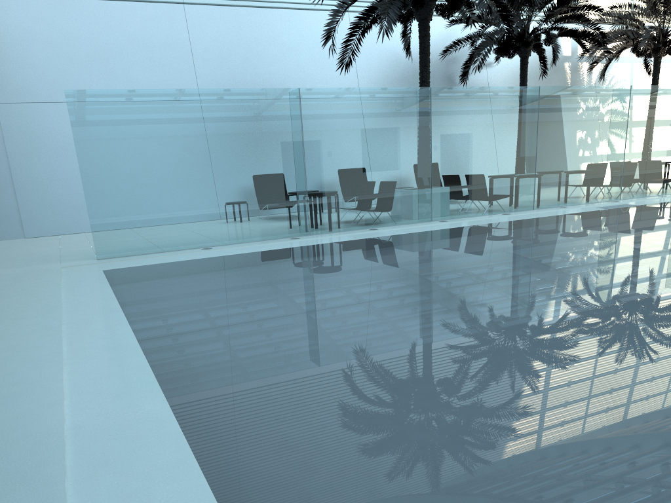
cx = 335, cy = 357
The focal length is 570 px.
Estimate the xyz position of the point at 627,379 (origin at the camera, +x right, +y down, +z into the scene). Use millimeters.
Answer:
(1770, 132, 3465)

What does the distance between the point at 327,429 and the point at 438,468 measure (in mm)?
697

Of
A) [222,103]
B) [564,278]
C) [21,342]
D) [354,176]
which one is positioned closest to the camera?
[21,342]

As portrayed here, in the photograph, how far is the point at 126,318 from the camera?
575 cm

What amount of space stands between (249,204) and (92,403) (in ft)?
25.1

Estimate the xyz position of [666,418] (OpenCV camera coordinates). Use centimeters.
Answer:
(171, 31, 295)

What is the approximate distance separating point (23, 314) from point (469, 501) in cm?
543

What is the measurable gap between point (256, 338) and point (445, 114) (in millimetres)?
8961

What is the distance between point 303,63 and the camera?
17.0 metres

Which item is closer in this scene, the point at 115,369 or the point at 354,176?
the point at 115,369

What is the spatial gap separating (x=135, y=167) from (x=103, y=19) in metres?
8.06

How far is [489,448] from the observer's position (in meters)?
2.76

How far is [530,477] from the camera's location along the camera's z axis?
2.49 meters

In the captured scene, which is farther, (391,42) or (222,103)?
(391,42)

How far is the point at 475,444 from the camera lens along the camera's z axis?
2804mm

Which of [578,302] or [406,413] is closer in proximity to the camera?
[406,413]

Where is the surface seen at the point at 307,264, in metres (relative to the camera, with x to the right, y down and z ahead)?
(-0.40, -1.33, 8.19)

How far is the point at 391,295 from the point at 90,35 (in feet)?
44.2

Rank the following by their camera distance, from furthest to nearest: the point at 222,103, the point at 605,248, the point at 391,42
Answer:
1. the point at 391,42
2. the point at 222,103
3. the point at 605,248

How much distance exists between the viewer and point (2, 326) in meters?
5.56

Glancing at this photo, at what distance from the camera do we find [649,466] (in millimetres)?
2514

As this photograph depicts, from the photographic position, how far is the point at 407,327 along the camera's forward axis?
482cm

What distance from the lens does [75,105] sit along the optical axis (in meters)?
8.99
